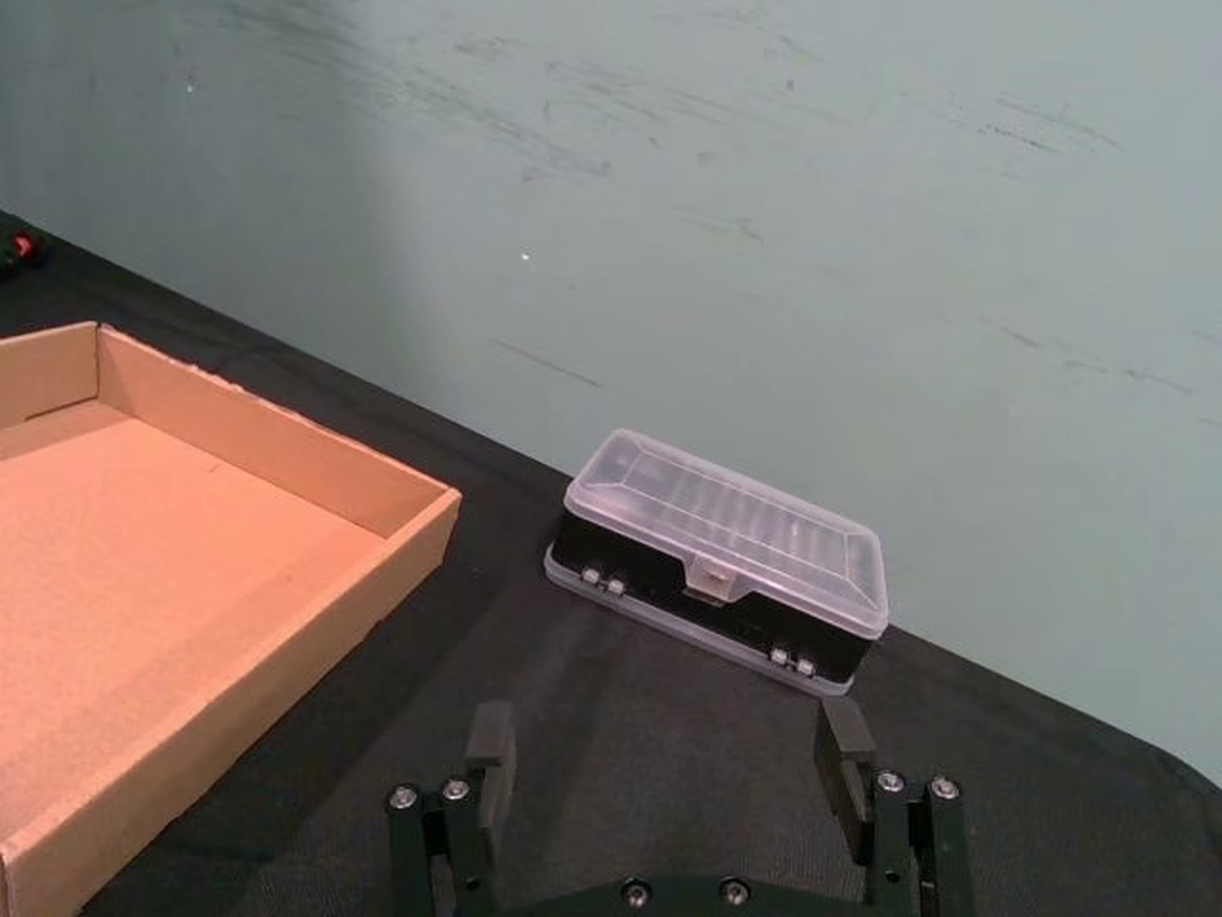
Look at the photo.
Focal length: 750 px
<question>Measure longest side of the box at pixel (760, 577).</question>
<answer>15.2 cm</answer>
